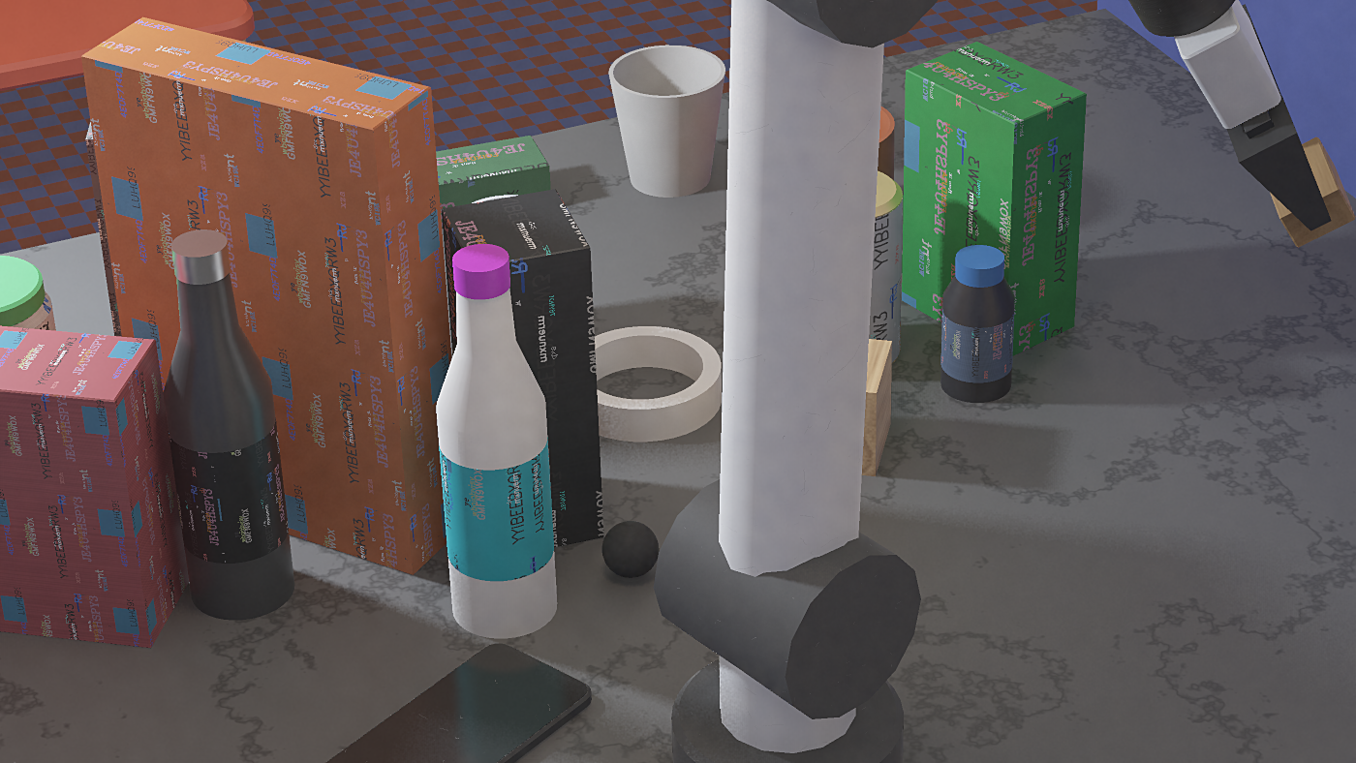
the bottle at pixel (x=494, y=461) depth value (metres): 1.64
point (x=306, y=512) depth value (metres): 1.78
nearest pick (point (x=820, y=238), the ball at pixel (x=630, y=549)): point (x=820, y=238)
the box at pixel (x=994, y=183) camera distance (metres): 1.89
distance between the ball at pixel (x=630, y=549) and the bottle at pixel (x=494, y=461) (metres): 0.13
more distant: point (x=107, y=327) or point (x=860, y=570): point (x=107, y=327)
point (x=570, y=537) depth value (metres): 1.78
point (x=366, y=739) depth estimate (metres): 1.62
